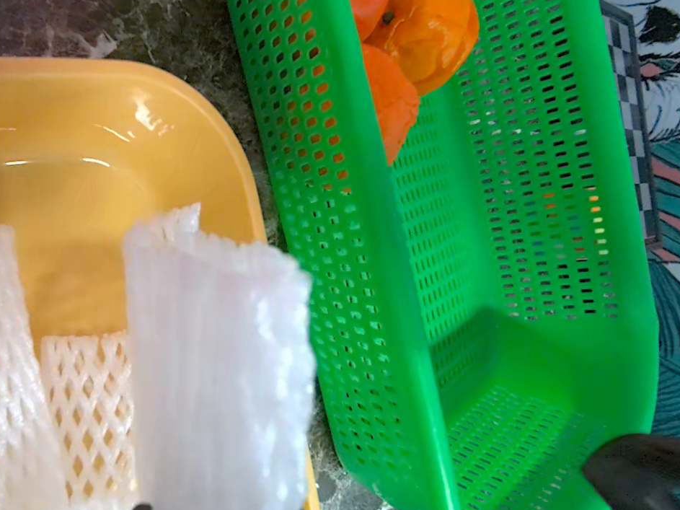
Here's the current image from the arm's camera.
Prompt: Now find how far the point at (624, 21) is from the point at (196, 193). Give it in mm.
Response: around 603 mm

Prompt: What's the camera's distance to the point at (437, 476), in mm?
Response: around 197 mm

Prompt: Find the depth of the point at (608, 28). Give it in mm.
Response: around 598 mm

